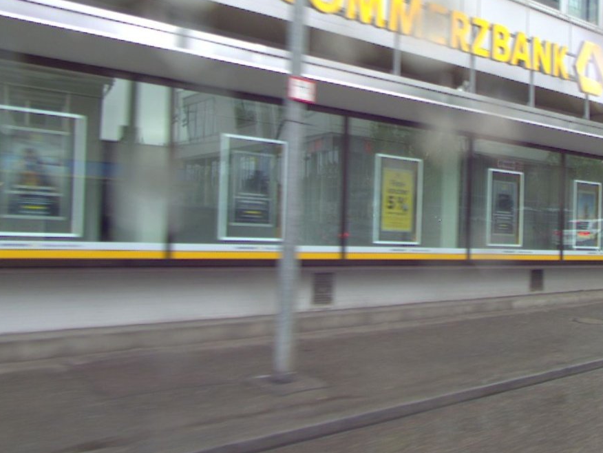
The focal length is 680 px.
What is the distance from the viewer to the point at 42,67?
711cm

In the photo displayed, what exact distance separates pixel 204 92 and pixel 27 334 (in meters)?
3.27

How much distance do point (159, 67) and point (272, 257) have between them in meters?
2.45

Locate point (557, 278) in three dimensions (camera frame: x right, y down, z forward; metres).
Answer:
(4.77, 0.94, 12.55)

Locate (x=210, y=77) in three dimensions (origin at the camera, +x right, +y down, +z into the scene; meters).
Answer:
(-1.01, -1.61, 7.73)

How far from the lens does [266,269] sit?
8.73 meters

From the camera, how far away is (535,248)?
11467 mm

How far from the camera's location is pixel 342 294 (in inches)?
378

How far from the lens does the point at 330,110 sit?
351 inches

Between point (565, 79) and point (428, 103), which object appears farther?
point (565, 79)

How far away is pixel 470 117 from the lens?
9.95 metres

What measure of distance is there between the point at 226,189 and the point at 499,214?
5.20 metres

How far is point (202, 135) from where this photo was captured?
921 centimetres

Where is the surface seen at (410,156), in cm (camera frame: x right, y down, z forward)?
(164, -100, 1016)

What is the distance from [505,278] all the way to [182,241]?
579 centimetres

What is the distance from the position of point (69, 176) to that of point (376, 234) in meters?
4.19

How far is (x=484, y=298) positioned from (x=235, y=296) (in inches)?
173

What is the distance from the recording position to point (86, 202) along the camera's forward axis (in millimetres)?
8309

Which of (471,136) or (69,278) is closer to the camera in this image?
(69,278)

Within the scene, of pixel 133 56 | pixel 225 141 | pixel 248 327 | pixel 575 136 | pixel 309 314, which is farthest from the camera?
pixel 575 136

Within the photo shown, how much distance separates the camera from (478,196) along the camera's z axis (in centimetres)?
1245

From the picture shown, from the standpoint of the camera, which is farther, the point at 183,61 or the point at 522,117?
the point at 522,117

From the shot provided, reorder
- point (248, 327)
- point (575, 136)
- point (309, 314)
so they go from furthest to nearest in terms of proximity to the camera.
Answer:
point (575, 136)
point (309, 314)
point (248, 327)
